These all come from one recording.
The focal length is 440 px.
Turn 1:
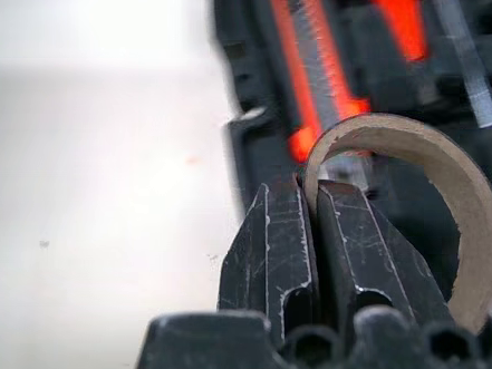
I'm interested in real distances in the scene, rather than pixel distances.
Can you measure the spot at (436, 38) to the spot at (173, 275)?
About 0.142 meters.

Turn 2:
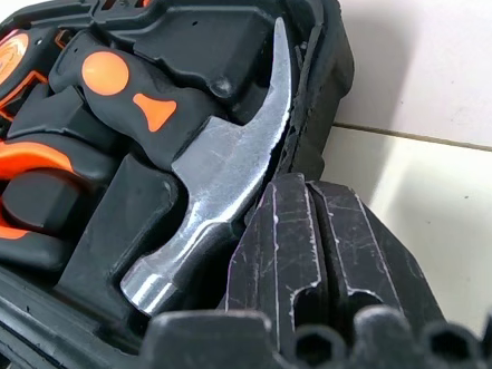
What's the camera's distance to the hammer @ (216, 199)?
About 0.141 meters.

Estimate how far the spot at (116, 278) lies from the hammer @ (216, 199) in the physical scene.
About 0.044 meters.

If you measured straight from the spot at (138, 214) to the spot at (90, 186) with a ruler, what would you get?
About 0.038 meters.

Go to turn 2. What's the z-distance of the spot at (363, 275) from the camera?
About 0.063 meters.

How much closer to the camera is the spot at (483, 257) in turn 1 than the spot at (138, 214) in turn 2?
0.063 meters.

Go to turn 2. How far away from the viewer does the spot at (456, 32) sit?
About 0.162 meters.

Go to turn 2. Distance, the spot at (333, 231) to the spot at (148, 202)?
About 0.098 meters.

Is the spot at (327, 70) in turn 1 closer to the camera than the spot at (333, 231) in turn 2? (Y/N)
N.

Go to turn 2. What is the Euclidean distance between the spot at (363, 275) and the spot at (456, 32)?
About 0.137 meters.

